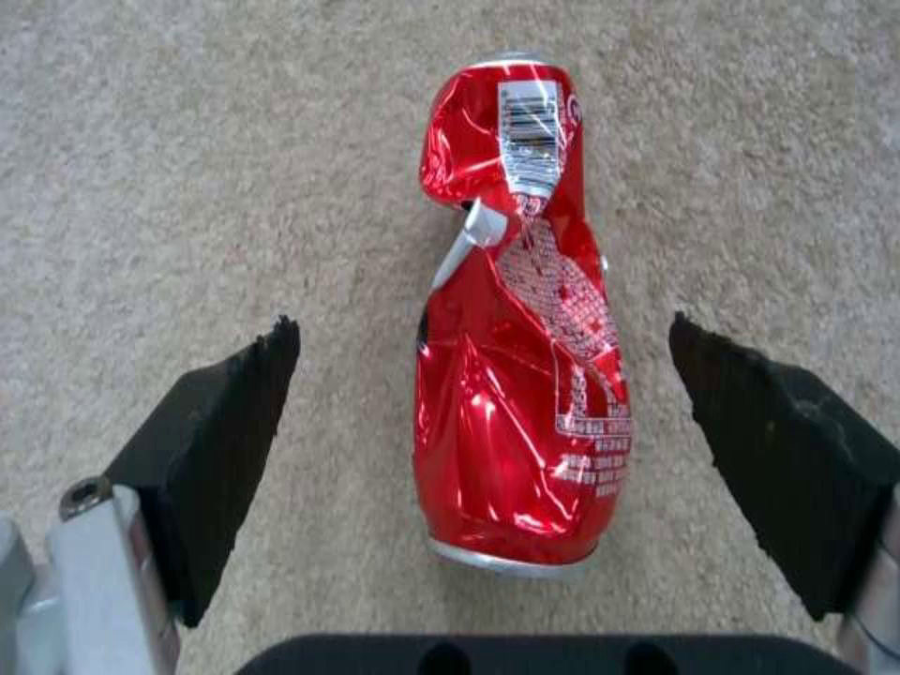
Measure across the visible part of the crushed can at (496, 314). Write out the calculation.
True size ≈ 5.6 cm
Edges: (423, 314), (610, 314)
Size in pixels = 610 − 423 = 187 px
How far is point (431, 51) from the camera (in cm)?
21.5
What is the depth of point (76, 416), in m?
0.17
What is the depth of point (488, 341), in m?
0.12
